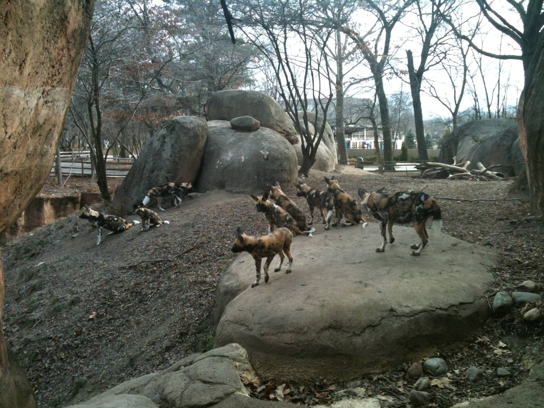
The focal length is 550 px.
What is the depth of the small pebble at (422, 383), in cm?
400.0
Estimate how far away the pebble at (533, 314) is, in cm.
500.0
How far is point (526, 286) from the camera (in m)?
6.038
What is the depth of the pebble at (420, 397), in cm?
400.0
